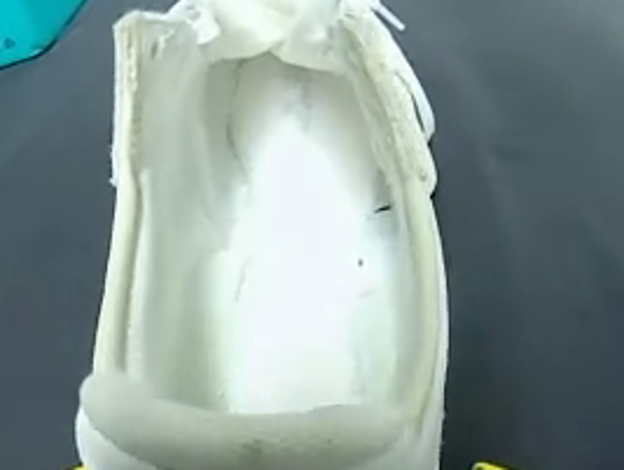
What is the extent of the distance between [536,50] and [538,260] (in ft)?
0.593

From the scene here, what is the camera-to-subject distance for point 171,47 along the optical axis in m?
0.124

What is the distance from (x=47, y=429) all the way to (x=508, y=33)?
36.0cm

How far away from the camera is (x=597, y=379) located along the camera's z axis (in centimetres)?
16.0

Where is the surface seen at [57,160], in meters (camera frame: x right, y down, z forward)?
(-0.151, -0.048, 0.266)

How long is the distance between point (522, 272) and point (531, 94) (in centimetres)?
13.1

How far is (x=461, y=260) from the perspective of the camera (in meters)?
0.198

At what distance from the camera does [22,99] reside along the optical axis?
0.322 metres

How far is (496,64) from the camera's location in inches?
11.28

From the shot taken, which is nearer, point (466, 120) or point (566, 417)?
point (566, 417)

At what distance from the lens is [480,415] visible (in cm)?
15.8

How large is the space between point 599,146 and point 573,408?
0.152m

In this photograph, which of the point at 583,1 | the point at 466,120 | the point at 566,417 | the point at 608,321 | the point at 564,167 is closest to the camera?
the point at 566,417

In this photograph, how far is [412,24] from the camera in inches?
12.72

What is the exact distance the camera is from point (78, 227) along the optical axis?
0.229 meters

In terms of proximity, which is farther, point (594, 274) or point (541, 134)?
point (541, 134)

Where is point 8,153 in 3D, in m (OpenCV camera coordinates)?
(-0.200, -0.059, 0.281)

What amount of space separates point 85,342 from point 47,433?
4.2cm

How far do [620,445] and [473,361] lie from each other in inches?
2.65

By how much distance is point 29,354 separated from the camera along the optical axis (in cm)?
18.7

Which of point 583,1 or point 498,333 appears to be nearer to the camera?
point 498,333

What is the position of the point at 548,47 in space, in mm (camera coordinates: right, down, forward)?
(164, -133, 299)

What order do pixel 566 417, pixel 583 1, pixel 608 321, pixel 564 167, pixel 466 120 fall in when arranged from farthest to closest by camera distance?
pixel 583 1 > pixel 466 120 > pixel 564 167 > pixel 608 321 > pixel 566 417
